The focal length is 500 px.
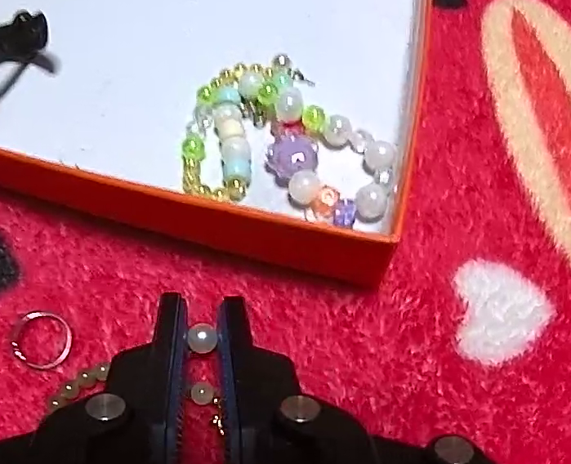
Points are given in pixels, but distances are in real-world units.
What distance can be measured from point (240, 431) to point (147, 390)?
2.0 cm

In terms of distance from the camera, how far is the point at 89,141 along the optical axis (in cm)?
16.7

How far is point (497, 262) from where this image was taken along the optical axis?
141 millimetres

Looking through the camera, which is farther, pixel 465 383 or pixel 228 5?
pixel 228 5

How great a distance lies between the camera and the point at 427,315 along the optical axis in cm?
13.4

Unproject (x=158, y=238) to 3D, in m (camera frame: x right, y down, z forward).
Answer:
(-0.039, 0.002, 0.149)

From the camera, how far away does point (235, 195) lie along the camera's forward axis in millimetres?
151

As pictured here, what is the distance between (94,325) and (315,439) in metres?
0.08

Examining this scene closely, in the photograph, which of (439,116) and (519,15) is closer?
(439,116)

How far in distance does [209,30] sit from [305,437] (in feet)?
0.55

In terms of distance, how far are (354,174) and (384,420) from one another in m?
0.07

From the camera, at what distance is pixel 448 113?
0.17m

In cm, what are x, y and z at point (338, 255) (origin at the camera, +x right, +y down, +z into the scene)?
(1.3, 0.6, 12.5)

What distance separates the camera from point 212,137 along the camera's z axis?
165 mm

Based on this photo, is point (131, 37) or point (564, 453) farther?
point (131, 37)

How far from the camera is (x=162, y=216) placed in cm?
13.3

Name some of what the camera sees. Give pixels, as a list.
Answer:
- coloured bead bracelet (283,131)
- pearl bracelet (202,337)
- small ring (41,341)

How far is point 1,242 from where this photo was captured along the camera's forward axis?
0.488ft
